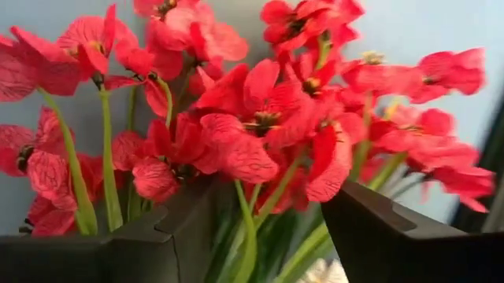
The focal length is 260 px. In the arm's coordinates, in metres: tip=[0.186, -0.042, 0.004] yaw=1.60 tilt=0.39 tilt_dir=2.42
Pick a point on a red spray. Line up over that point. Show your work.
Red spray: pixel (235, 149)
Spot straight below the gripper: (275, 182)
Gap right in the image ~ -0.023 m
Gap up in the image ~ 0.019 m
Image right, in the arm's axes = (cos(yaw), sin(yaw)) = (cos(1.60), sin(1.60)) = (-0.029, 1.000)
Image up, in the arm's axes = (-sin(yaw), cos(yaw)) = (-1.000, -0.029)
Move = gap right * image right + gap up * image up = -0.023 * (-0.029, 1.000) + 0.019 * (-1.000, -0.029) = (-0.018, -0.024) m
New position = tip + move = (0.186, -0.042) + (-0.018, -0.024) = (0.168, -0.066) m
Length of the move = sqrt((-0.018)**2 + (-0.024)**2) = 0.030 m
Lined up to begin with (within 0.02 m)? 0.030 >= 0.02, so no
